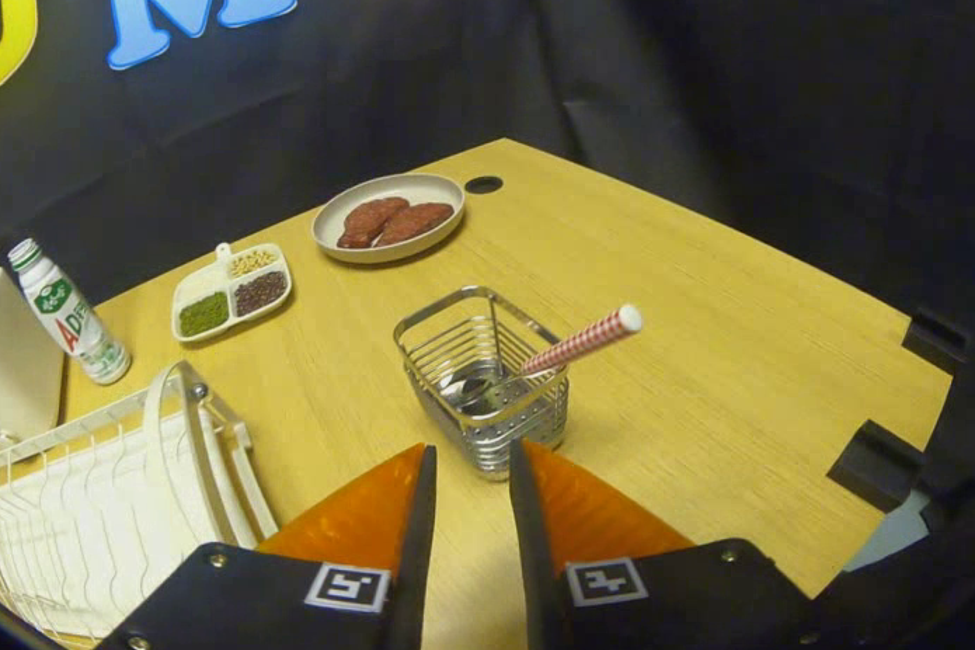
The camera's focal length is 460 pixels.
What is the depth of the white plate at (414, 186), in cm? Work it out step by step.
Physical span ≈ 18.4 cm
Opposite edges: (313, 234), (464, 203)
Apparent span = √((464 − 313)² + (234 − 203)²) = 154 px
Depth = focal length × physical span / apparent span = 460 × 18.4 / 154 = 55.0 cm
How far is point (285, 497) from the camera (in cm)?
25.1
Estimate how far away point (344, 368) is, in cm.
35.0
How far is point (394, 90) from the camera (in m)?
0.825
